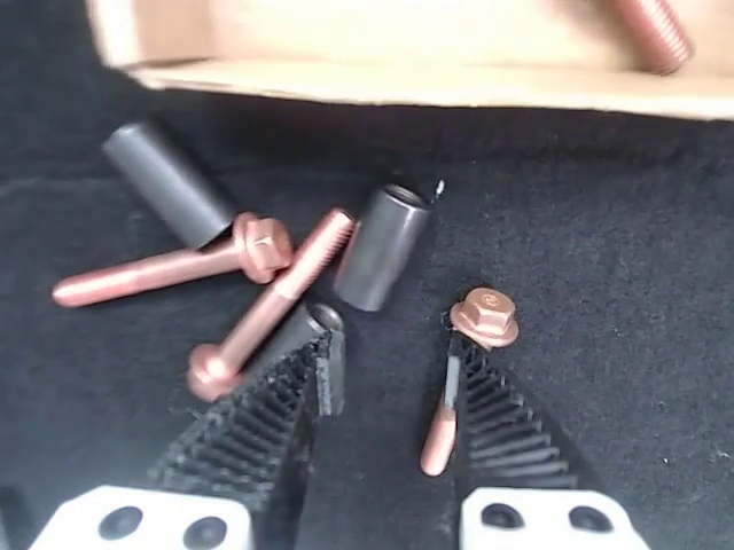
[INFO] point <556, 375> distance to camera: 18.7 cm
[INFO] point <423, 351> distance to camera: 18.9 cm
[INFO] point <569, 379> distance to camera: 18.8 cm
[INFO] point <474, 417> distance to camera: 10.3 cm
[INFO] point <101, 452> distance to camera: 22.7 cm
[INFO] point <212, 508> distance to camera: 7.3 cm
